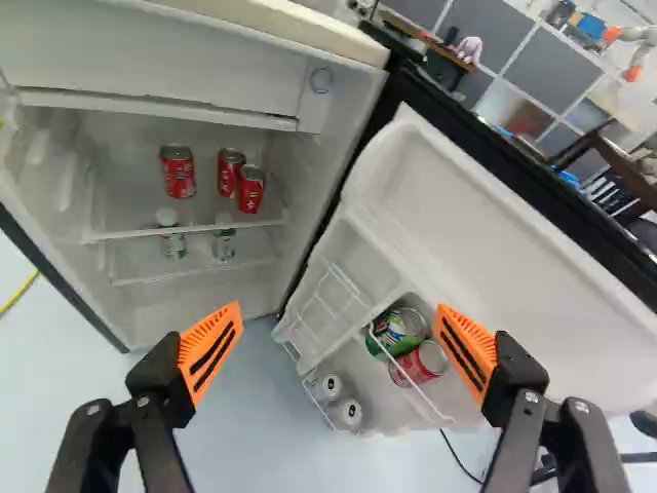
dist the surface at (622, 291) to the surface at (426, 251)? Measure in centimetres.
20.5 cm
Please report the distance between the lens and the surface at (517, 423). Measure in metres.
0.094 m
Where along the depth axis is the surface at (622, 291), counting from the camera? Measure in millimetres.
233 mm
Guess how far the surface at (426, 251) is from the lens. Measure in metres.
0.369 m
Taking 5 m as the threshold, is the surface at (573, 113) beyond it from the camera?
no
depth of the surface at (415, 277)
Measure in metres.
0.351 m
